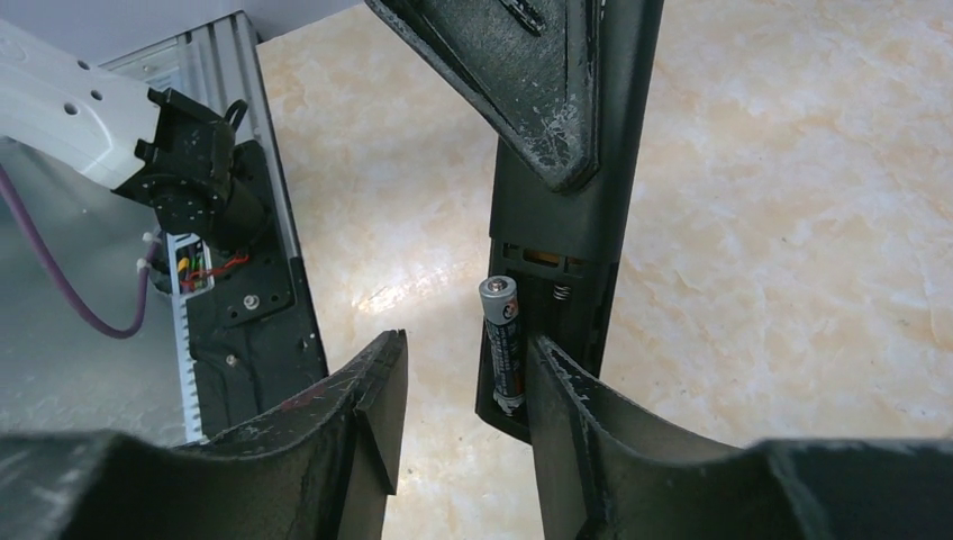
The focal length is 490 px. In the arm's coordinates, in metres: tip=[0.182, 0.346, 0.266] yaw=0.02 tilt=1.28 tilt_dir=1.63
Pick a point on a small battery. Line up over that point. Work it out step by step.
Small battery: pixel (498, 289)
Where the gripper would land: (510, 427)
Error right in the picture ≈ 0.012 m (measured in the arm's xy plane; from this camera angle, the point appears left of the landing spot)
Error up in the picture ≈ 0.009 m
Picture right, in the arm's axes = (cos(yaw), sin(yaw)) = (cos(0.02), sin(0.02)) = (1.000, 0.020)
Picture up, in the arm's axes = (-sin(yaw), cos(yaw)) = (-0.020, 1.000)
Move = error right × picture right + error up × picture up = 0.012 × (1.000, 0.020) + 0.009 × (-0.020, 1.000) = (0.012, 0.009) m
New position = tip + move = (0.182, 0.346) + (0.012, 0.009) = (0.194, 0.355) m
Distance to move = √(0.012² + 0.009²) = 0.015 m
Lined up before moving (within 0.02 m)? 0.015 < 0.02, so yes
